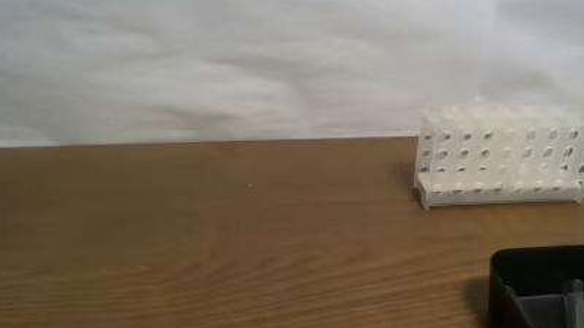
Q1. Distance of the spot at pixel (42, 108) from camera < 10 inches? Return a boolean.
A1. false

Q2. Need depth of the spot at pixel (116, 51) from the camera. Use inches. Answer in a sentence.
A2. Measured from the camera, the spot at pixel (116, 51) is 23.2 inches away.

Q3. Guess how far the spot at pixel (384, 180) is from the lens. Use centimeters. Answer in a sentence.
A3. The spot at pixel (384, 180) has a depth from the camera of 53.1 centimeters.

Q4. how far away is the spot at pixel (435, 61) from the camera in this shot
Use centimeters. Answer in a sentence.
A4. The spot at pixel (435, 61) appears at a camera distance of 60.4 centimeters.

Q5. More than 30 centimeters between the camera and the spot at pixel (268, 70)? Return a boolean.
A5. true

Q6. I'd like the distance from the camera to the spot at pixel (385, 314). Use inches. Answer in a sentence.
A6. The spot at pixel (385, 314) appears at a camera distance of 13.3 inches.

